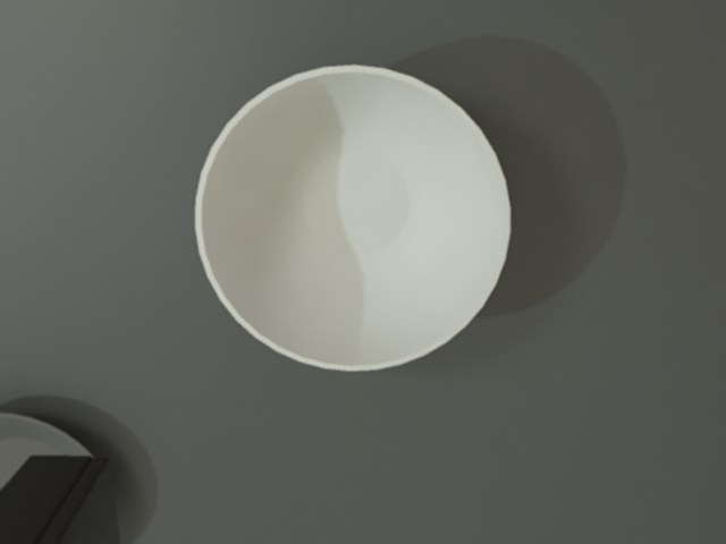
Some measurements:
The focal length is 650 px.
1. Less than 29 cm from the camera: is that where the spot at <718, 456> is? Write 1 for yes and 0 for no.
0
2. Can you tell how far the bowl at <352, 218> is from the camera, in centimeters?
40.1 cm
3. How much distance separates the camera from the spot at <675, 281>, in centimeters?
41.4 cm
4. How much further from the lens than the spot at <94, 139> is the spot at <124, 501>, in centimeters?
8.6 cm
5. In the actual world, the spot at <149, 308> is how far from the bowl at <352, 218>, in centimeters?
14.9 cm
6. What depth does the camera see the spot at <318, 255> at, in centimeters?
40.8 cm
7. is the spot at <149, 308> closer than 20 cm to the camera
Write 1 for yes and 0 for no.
0
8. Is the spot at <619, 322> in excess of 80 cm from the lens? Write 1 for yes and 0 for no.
0
